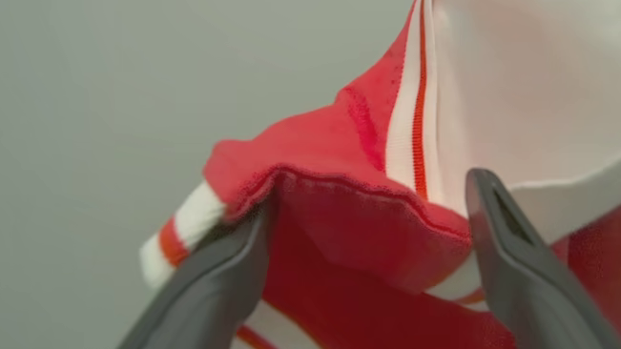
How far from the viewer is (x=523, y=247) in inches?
3.15

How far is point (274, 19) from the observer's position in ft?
1.84

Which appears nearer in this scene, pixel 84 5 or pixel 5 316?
pixel 84 5

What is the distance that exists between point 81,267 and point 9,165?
146mm

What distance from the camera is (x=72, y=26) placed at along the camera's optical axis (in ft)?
1.53

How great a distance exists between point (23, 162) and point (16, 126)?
39 mm

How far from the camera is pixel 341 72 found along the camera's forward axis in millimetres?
633

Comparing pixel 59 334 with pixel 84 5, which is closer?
pixel 84 5

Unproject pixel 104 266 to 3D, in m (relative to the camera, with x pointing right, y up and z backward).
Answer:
(-0.244, -0.110, -0.581)

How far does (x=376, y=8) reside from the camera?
622 millimetres

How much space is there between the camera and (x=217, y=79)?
55.7 cm

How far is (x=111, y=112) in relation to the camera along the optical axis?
51.6cm

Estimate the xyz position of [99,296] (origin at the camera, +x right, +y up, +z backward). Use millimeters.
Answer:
(-254, -148, -594)

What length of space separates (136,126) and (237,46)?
146 mm

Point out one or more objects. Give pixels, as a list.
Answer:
- jersey (608, 0)

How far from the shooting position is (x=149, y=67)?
516 mm

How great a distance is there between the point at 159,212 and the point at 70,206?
3.82 inches
